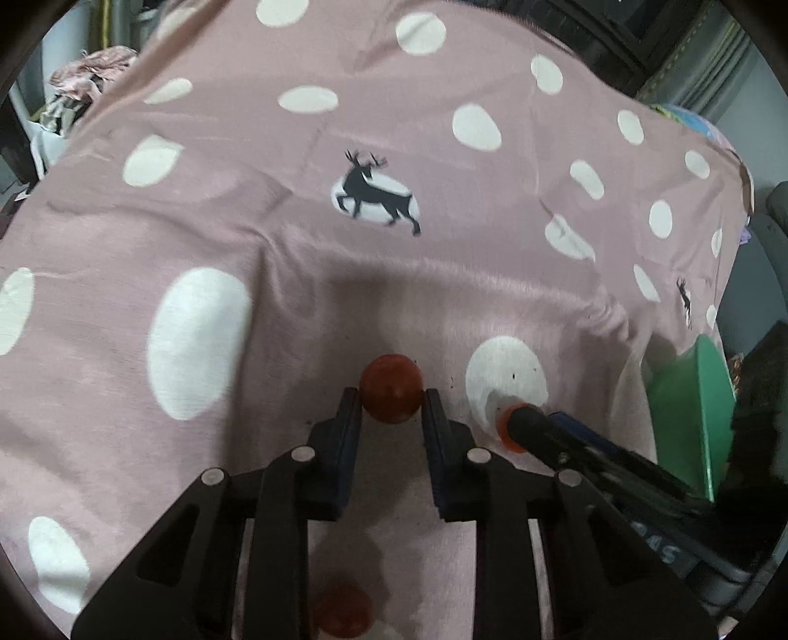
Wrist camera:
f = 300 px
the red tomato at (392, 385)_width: 1.0 in.
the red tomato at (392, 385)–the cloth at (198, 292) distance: 3.9 in.
